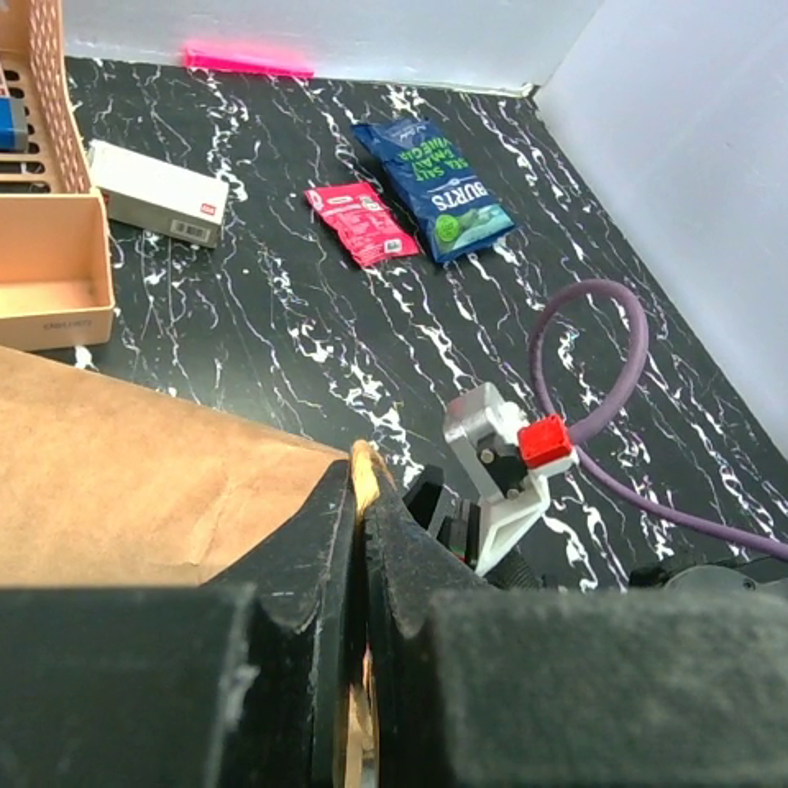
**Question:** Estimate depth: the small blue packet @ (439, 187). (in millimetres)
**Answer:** About 703 mm

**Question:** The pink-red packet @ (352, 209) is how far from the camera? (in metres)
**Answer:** About 0.666 m

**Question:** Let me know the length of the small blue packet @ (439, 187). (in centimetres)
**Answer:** About 17.4 cm

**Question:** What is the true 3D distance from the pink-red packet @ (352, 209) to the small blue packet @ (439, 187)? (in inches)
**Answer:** About 4.2 in

